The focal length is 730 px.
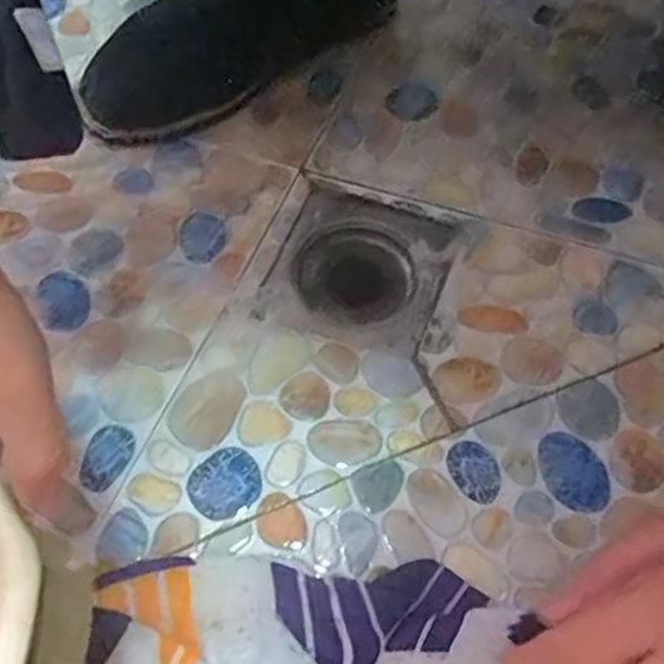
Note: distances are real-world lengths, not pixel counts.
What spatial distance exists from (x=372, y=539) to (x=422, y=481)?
3.9cm

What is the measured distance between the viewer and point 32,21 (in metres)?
0.29

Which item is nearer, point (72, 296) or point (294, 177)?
point (72, 296)

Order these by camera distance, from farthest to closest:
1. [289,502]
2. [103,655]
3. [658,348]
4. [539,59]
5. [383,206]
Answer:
[539,59], [383,206], [658,348], [289,502], [103,655]

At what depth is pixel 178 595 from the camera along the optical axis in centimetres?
32.7

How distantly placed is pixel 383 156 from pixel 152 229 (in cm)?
15.8

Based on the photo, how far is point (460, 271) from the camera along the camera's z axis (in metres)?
0.43

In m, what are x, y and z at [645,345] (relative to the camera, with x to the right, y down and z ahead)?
(0.175, 0.008, 0.402)

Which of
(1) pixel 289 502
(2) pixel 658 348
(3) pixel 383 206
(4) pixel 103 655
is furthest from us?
(3) pixel 383 206

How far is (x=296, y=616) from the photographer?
318mm

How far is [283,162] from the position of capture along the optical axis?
0.49 meters

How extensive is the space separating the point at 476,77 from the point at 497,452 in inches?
11.50

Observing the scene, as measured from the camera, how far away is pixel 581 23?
0.55m

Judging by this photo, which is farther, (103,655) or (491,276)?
(491,276)

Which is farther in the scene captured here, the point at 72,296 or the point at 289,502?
the point at 72,296

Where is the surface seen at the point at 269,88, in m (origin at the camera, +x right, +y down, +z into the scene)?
(-0.043, -0.168, 0.507)

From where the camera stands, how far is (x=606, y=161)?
47.7cm

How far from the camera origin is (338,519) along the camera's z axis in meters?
0.35

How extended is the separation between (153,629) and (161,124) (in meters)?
0.32

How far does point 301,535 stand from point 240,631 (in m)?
0.05

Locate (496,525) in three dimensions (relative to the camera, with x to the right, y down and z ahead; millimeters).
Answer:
(80, 94, 348)

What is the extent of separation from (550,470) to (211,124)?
1.036 feet

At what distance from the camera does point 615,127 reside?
19.43 inches
